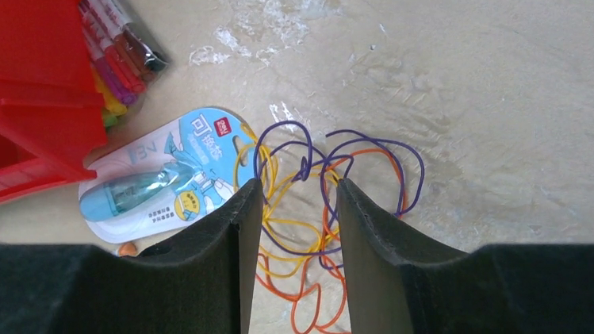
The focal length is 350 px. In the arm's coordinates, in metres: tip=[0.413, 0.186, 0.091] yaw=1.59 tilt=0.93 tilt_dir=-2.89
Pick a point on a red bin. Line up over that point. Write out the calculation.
Red bin: pixel (31, 101)
Where the gripper would land: (336, 171)
Offset right in the picture ≈ -0.165 m
Offset up in the picture ≈ 0.043 m
Picture right, in the arm's axes = (cos(yaw), sin(yaw)) = (cos(1.59), sin(1.59)) = (-0.019, 1.000)
Picture up, in the arm's axes = (-sin(yaw), cos(yaw)) = (-1.000, -0.019)
Move = offset right × picture right + offset up × picture up = -0.165 × (-0.019, 1.000) + 0.043 × (-1.000, -0.019) = (-0.040, -0.166) m
Goal = tip + move = (0.413, 0.186) + (-0.040, -0.166) = (0.373, 0.020) m
Length of the move = √((-0.040)² + (-0.166)²) = 0.171 m
Already lined up (within 0.02 m)? 0.171 ≥ 0.02, so no
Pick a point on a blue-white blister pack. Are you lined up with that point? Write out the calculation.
Blue-white blister pack: pixel (164, 181)
Where the gripper would land: (336, 171)
Offset right in the picture ≈ -0.126 m
Offset up in the picture ≈ -0.009 m
Picture right, in the arm's axes = (cos(yaw), sin(yaw)) = (cos(1.59), sin(1.59)) = (-0.019, 1.000)
Picture up, in the arm's axes = (-sin(yaw), cos(yaw)) = (-1.000, -0.019)
Move = offset right × picture right + offset up × picture up = -0.126 × (-0.019, 1.000) + (-0.009) × (-1.000, -0.019) = (0.011, -0.126) m
Goal = tip + move = (0.413, 0.186) + (0.011, -0.126) = (0.424, 0.060) m
Length of the move = √(0.011² + (-0.126)²) = 0.126 m
Lined up (within 0.02 m)? 0.126 ≥ 0.02, so no
